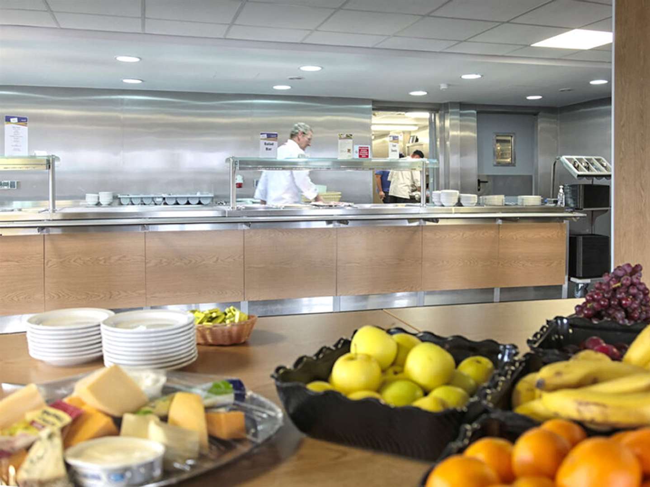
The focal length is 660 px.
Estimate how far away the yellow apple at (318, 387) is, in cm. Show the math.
Edge pixels: (306, 387), (332, 385)
Physical size: about 3.8 cm
Size in pixels = sqrt((332 - 306)^2 + (387 - 385)^2) = 26 px
Depth = focal length * physical size / size in pixels = 660 * 3.8 / 26 = 96.5 cm
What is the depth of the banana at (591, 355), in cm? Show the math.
Edge pixels: (571, 357), (612, 360)
Physical size: about 5.9 cm
Size in pixels = sqrt((612 - 571)^2 + (360 - 357)^2) = 41 px
Depth = focal length * physical size / size in pixels = 660 * 5.9 / 41 = 95.0 cm
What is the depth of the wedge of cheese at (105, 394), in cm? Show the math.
Edge pixels: (92, 372), (132, 412)
Physical size: about 7.3 cm
Size in pixels = sqrt((132 - 92)^2 + (412 - 372)^2) = 57 px
Depth = focal length * physical size / size in pixels = 660 * 7.3 / 57 = 84.5 cm
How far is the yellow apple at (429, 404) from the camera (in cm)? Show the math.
Edge pixels: (415, 401), (446, 408)
Physical size: about 4.3 cm
Size in pixels = sqrt((446 - 415)^2 + (408 - 401)^2) = 32 px
Depth = focal length * physical size / size in pixels = 660 * 4.3 / 32 = 88.7 cm
